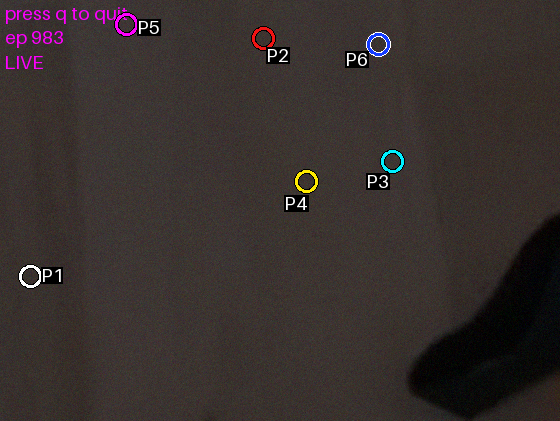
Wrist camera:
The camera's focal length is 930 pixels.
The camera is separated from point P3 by 24.6 centimeters.
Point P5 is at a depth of 28.4 centimeters.
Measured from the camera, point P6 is 25.8 centimeters away.
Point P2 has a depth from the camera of 26.9 centimeters.
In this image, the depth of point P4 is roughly 25.2 centimeters.
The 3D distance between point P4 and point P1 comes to 7.8 centimeters.
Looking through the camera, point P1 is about 26.9 centimeters away.
